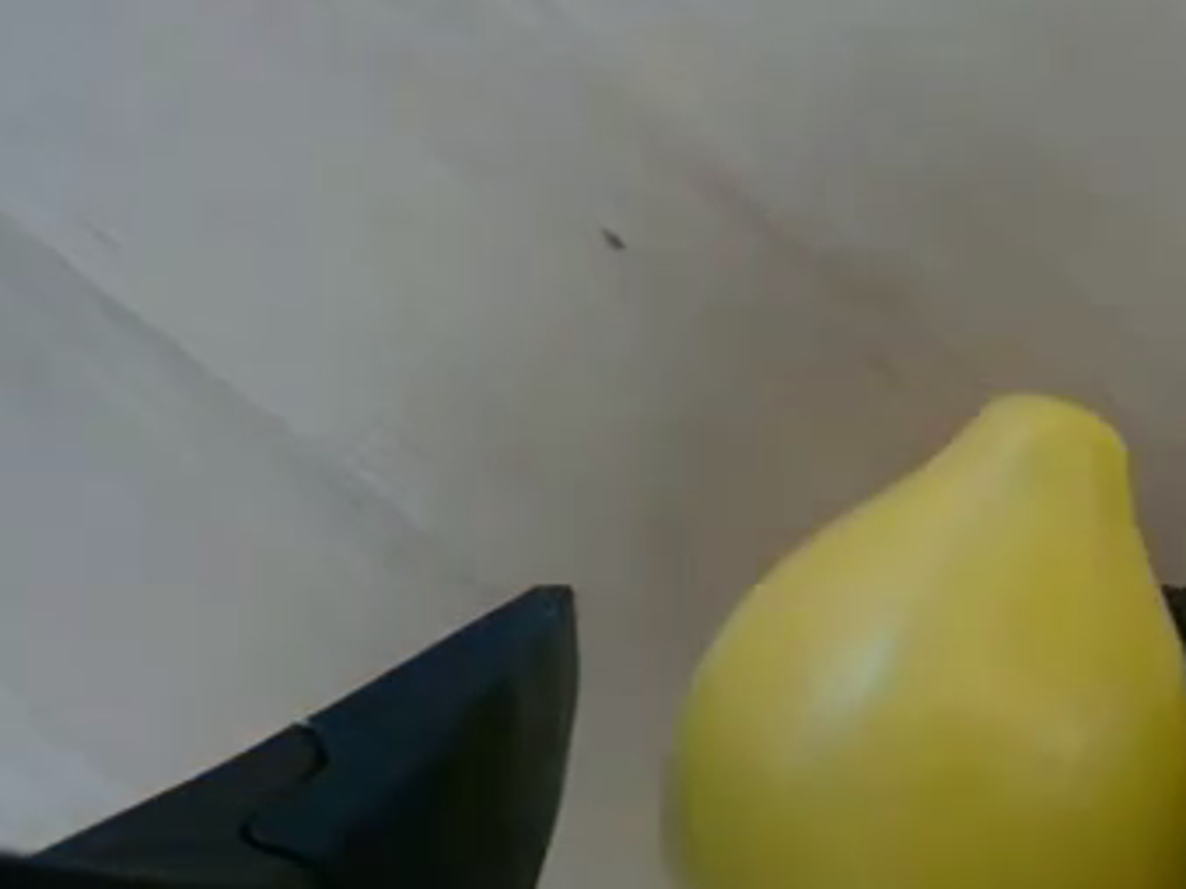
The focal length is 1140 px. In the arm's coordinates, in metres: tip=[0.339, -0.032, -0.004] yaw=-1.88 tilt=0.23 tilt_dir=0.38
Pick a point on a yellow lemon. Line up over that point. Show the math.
Yellow lemon: pixel (939, 743)
Spot straight below the gripper: (871, 637)
Gap right in the image ≈ 0.007 m
Gap up in the image ≈ 0.004 m
Image right, in the arm's axes = (cos(yaw), sin(yaw)) = (cos(-1.88), sin(-1.88)) = (-0.304, -0.953)
Image up, in the arm's axes = (-sin(yaw), cos(yaw)) = (0.953, -0.304)
Move = gap right * image right + gap up * image up = 0.007 * (-0.304, -0.953) + 0.004 * (0.953, -0.304) = (0.002, -0.008) m
Target = tip + move = (0.339, -0.032) + (0.002, -0.008) = (0.341, -0.040) m
Length of the move = sqrt(0.002^2 + (-0.008)^2) = 0.008 m
Lined up to begin with (within 0.02 m)? 0.008 < 0.02, so yes
